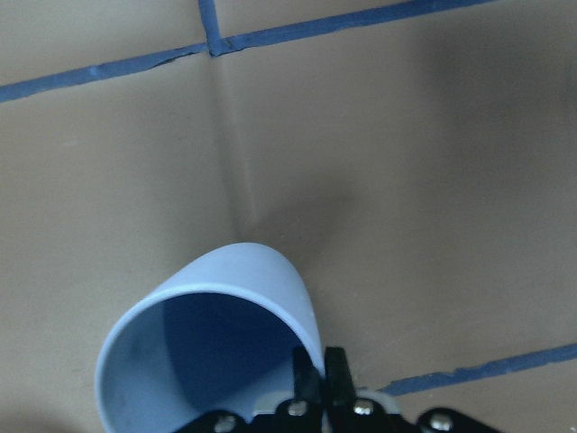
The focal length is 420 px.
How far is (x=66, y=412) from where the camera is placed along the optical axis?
0.884 feet

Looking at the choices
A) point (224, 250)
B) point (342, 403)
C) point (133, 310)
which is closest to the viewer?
point (342, 403)

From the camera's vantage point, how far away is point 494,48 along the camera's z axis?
0.26 metres

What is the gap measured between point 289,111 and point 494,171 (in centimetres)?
13.6

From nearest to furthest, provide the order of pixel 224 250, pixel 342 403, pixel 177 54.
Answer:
pixel 342 403 < pixel 224 250 < pixel 177 54

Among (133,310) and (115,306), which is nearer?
(133,310)

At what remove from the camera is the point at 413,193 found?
26.6 cm

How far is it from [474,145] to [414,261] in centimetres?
8.3

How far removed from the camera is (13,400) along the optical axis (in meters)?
0.27

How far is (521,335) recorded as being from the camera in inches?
10.61

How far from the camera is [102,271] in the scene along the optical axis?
26.7cm

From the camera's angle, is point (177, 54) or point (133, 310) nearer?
point (133, 310)

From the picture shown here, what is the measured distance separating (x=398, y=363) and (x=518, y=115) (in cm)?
17.6

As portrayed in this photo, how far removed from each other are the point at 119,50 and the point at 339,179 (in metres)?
0.16

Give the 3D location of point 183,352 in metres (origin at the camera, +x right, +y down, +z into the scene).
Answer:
(-0.051, 0.064, 0.194)

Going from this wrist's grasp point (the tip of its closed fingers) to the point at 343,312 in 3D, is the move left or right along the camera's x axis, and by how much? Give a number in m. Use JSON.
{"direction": "right", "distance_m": 0.021}

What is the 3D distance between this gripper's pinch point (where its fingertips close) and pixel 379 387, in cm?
12.9

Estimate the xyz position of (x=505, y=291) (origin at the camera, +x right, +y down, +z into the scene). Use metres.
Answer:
(0.137, 0.049, 0.268)

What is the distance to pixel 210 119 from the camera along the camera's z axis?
264mm

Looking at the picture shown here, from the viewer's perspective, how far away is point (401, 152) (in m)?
0.27

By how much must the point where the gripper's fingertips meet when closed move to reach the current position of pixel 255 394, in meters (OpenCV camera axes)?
(-0.028, 0.019, 0.019)

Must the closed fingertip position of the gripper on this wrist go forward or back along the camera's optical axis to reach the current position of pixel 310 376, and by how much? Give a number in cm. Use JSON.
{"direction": "back", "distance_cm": 2.7}

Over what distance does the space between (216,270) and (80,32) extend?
0.631 ft

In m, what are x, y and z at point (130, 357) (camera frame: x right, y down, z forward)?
(-0.064, 0.056, 0.164)

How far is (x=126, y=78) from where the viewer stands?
263 millimetres

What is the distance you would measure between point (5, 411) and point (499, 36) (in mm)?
399
